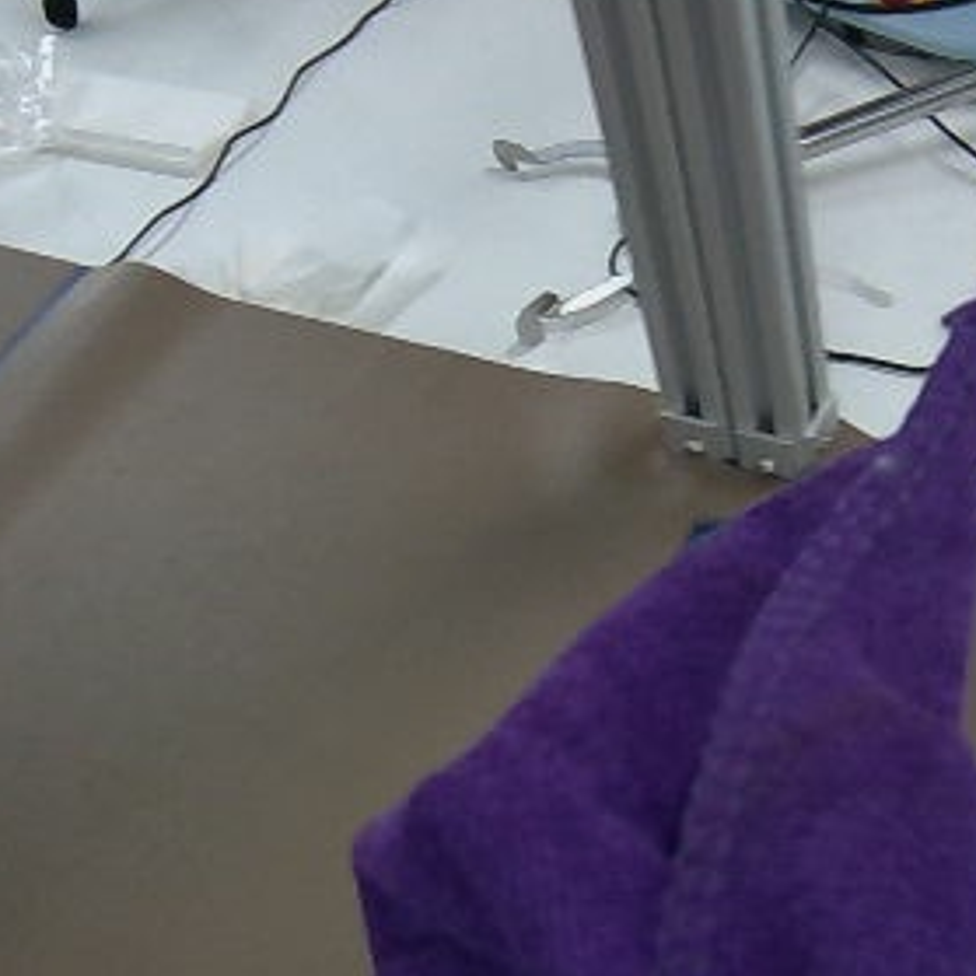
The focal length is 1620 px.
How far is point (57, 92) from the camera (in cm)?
116.1
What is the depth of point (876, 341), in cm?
84.4
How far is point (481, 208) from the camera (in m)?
0.986
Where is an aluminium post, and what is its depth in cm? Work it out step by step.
Pixel: (683, 148)
Opposite edges: (609, 176), (800, 151)
Size in the image = sqrt((800 - 609)^2 + (176 - 151)^2) = 193 px
True size ≈ 6.8 cm
Depth = focal length * true size / size in the image = 1620 * 6.8 / 193 = 57.1 cm
